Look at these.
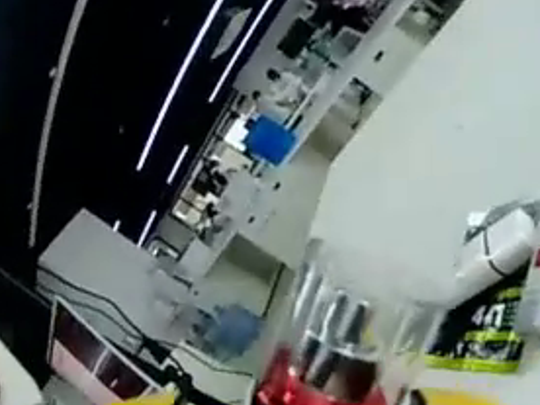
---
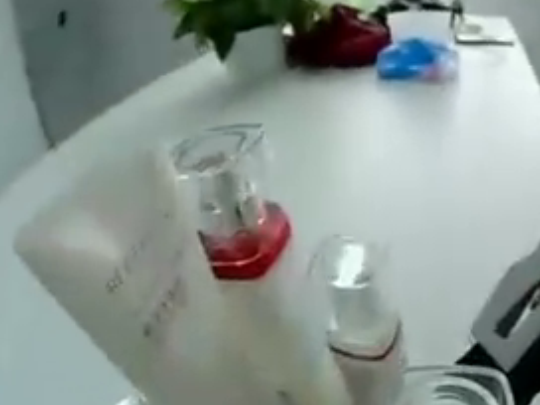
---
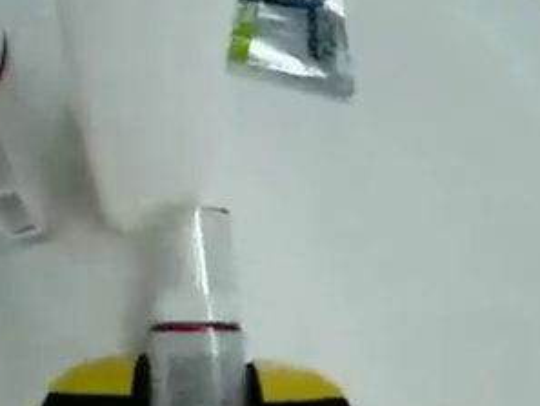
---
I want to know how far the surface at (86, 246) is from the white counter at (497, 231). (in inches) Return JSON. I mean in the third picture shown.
{"value_in": 8.3}

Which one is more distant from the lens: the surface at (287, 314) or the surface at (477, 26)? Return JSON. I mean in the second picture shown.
{"value": "surface at (477, 26)"}

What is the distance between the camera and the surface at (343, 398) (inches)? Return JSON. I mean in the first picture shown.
{"value_in": 3.6}

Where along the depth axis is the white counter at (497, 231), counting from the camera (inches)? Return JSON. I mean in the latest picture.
{"value_in": 7.6}

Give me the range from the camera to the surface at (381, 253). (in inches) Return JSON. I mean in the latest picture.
{"value_in": 6.5}

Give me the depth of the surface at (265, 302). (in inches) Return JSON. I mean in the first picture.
{"value_in": 150.4}

